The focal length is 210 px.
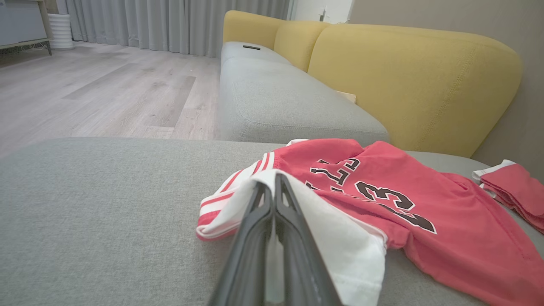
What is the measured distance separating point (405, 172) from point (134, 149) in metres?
0.434

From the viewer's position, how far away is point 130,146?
331 millimetres

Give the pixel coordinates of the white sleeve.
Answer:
(340, 238)

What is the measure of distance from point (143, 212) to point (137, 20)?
378.1cm

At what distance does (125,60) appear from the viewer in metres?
2.292

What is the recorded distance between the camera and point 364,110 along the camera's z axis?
0.849 meters

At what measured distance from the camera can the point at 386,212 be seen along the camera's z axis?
7.97 inches

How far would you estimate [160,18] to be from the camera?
289.3 centimetres

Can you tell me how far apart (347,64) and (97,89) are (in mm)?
1670

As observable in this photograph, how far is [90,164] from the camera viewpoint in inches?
10.74

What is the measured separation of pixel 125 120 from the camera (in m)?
1.135

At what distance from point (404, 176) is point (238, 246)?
34.7 centimetres

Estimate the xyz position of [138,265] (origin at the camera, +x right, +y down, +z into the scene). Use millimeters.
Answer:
(-112, 87, 170)

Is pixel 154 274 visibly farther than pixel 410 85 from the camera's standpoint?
No

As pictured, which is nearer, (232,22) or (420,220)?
(420,220)

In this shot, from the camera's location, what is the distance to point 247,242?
0.067 metres

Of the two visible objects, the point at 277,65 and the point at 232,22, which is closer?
the point at 277,65

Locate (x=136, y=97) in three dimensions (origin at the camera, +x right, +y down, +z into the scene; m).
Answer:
(-0.949, -0.454, 1.427)
